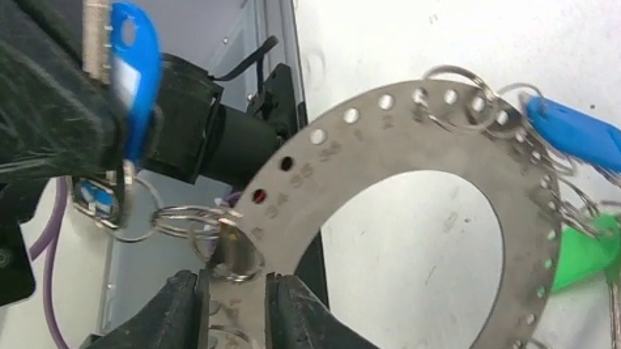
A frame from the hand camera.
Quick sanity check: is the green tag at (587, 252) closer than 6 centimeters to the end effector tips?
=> no
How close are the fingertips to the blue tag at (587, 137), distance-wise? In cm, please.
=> 12 centimeters
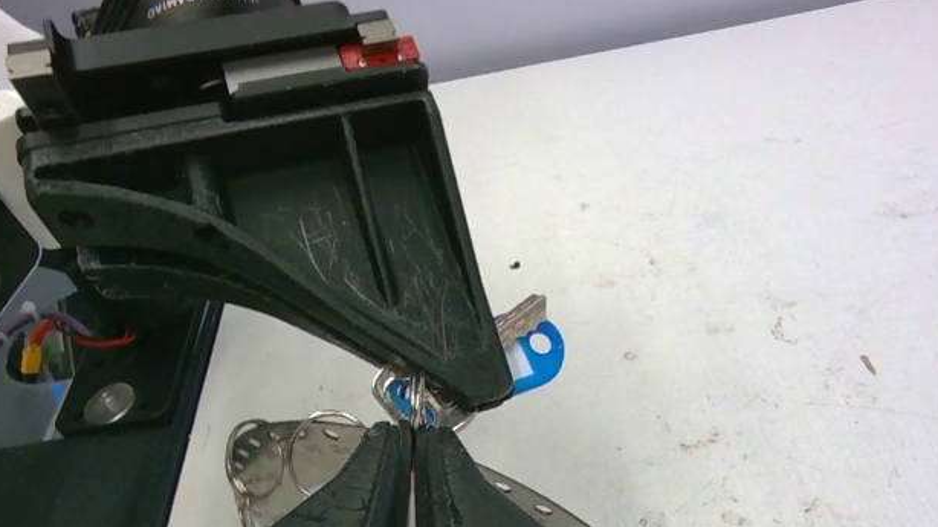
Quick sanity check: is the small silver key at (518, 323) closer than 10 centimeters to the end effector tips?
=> yes
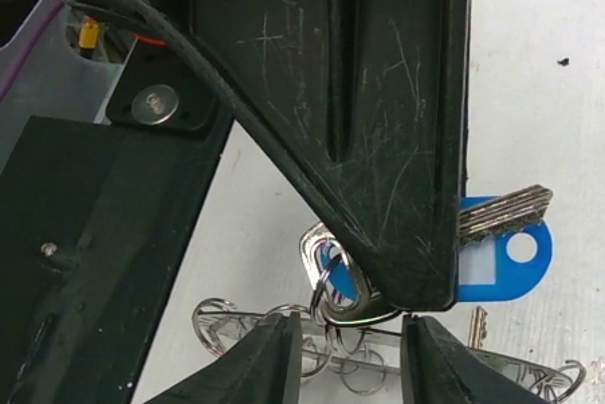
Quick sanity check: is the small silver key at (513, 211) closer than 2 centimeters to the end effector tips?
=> no
